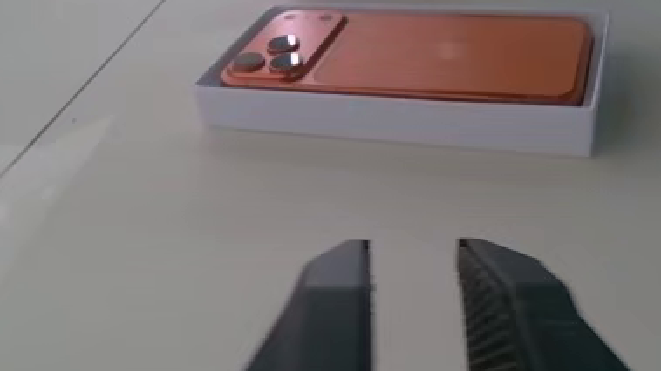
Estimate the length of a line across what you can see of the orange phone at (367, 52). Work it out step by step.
Real size: about 16.0 cm
Endpoints: (242, 47), (589, 61)
Size in the image = sqrt((589 - 242)^2 + (61 - 47)^2) = 347 px
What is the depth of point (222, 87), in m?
0.314
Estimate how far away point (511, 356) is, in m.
0.071
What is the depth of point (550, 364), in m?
0.067
